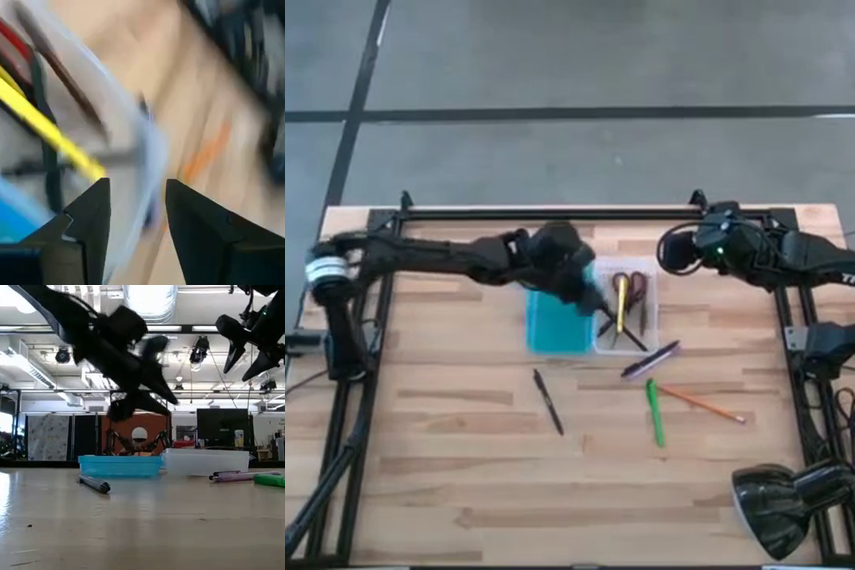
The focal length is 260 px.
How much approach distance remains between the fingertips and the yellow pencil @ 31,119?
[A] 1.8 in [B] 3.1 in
B

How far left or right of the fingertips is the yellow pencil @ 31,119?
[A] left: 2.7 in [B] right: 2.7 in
A

